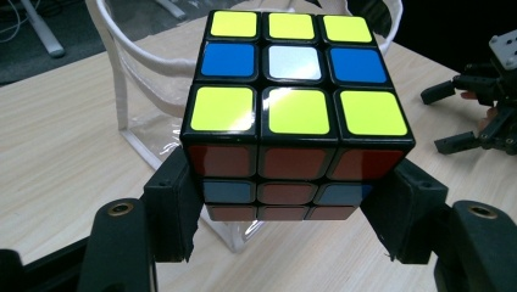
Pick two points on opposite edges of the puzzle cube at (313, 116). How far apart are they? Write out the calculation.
Real size ≈ 5.6 cm
Endpoints: (184, 116), (404, 116)
Apparent size = 404 − 184 = 220 px
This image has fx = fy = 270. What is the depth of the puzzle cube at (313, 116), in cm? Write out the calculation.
Distance = focal length × real size ÷ apparent size = 270 × 5.6 ÷ 220 = 6.9 cm
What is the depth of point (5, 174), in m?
0.271
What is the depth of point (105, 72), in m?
0.385
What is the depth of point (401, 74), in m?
0.441
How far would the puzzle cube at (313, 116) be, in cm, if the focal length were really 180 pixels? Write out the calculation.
Distance = focal length × real size ÷ apparent size = 180 × 5.6 ÷ 220 = 4.6 cm
